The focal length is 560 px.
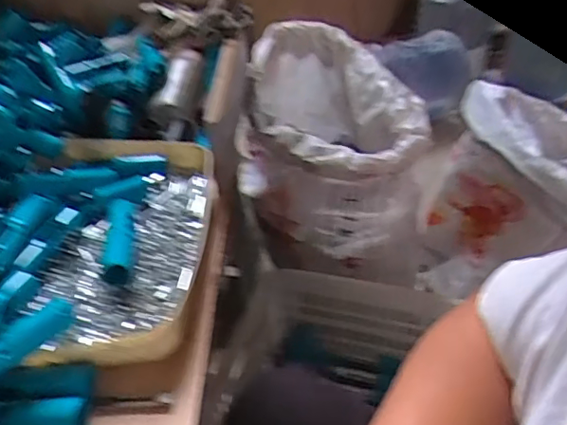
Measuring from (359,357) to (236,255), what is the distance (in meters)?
0.48

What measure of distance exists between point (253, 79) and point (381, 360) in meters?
0.61

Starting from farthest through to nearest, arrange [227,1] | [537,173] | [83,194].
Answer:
[227,1], [537,173], [83,194]

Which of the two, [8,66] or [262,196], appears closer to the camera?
[8,66]

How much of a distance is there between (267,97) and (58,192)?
67.0 centimetres

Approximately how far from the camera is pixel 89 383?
1.655 feet

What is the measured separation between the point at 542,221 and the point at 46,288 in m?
0.80

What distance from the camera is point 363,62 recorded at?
3.579ft

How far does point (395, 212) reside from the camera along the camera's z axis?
3.282 ft

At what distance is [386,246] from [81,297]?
0.65m

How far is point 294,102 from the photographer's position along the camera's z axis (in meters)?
1.36

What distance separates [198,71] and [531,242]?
66.4cm

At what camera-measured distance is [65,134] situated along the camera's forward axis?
0.75 metres

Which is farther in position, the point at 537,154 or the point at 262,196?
the point at 262,196

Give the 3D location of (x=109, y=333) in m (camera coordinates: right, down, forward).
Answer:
(-0.160, 0.111, 0.512)

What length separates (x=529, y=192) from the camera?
3.008ft

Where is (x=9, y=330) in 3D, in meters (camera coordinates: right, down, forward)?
(-0.236, 0.102, 0.479)

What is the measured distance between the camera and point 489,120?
0.90m

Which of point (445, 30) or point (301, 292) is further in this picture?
point (445, 30)

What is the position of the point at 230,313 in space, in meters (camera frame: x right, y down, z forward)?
(-0.121, 0.233, 1.285)

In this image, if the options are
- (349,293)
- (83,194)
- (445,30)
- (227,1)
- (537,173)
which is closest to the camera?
(83,194)

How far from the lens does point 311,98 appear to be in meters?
1.36

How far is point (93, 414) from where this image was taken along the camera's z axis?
49.5 cm
